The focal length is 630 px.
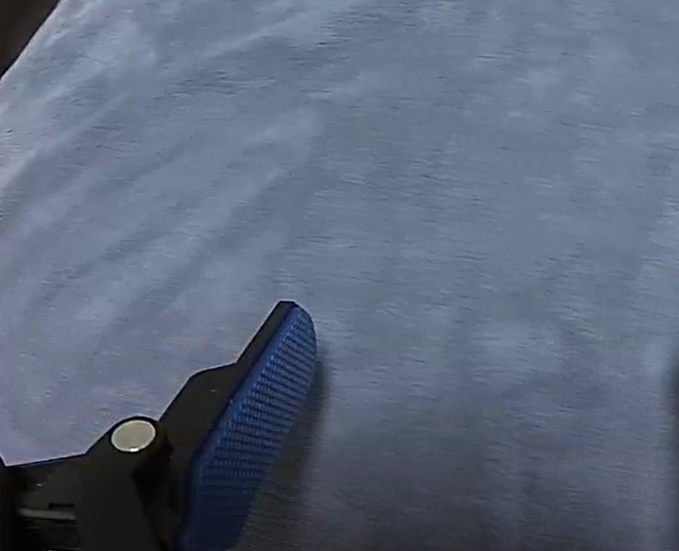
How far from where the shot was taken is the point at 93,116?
0.204 metres

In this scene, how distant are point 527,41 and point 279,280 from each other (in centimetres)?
10.8

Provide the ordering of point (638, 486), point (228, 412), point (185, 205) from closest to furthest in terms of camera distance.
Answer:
1. point (228, 412)
2. point (638, 486)
3. point (185, 205)

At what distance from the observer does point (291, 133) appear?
18.4 centimetres

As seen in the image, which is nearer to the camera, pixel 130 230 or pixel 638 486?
pixel 638 486

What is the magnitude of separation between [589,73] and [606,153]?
0.103 ft

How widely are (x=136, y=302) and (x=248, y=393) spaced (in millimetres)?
79

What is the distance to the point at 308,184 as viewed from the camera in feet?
0.571

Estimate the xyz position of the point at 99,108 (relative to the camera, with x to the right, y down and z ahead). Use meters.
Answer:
(-0.087, -0.053, 0.206)

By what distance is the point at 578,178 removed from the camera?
0.158 m

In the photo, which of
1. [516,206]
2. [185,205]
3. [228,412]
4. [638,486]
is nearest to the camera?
[228,412]

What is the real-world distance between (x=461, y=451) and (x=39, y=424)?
111 millimetres

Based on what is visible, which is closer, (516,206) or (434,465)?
(434,465)

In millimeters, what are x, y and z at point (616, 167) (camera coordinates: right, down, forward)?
(75, -28, 157)

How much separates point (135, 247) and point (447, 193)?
0.090 metres

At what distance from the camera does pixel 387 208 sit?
0.543ft

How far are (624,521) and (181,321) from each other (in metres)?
0.115

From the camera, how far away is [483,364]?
0.468 ft

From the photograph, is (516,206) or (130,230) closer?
(516,206)

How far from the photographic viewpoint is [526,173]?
16.2 cm

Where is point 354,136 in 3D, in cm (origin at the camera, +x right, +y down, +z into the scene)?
(0.4, -3.9, 17.9)

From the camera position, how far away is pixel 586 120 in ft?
0.546

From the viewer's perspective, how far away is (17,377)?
0.543 ft
